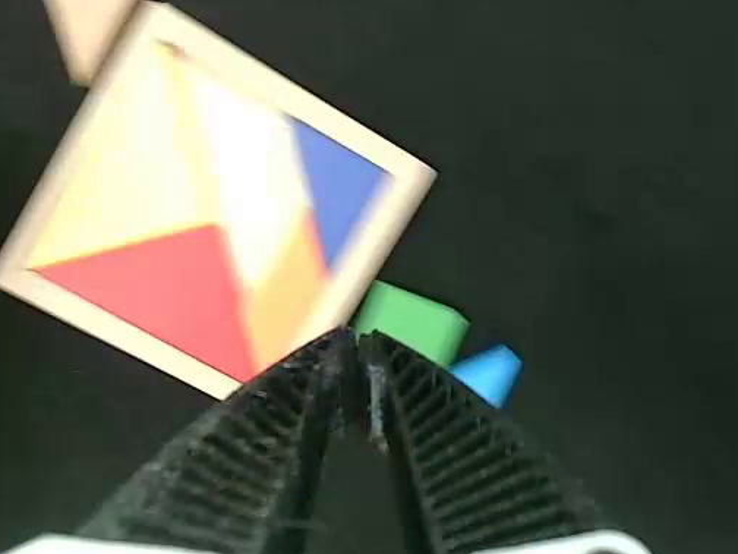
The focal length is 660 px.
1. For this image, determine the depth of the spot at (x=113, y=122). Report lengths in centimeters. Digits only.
26.0
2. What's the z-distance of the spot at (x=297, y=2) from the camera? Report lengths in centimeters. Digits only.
26.4
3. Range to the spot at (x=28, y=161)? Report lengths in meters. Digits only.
0.263
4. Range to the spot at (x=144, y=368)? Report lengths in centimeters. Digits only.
27.2
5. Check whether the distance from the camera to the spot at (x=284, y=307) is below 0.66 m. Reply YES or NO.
YES
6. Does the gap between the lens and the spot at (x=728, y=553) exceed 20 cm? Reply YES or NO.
YES
